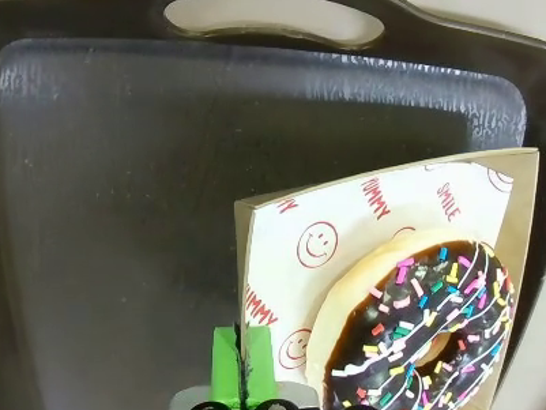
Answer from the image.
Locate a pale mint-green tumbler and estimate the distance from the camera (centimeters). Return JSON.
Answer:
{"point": null, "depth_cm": null}
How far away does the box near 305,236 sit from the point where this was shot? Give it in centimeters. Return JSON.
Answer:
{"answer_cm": 15}
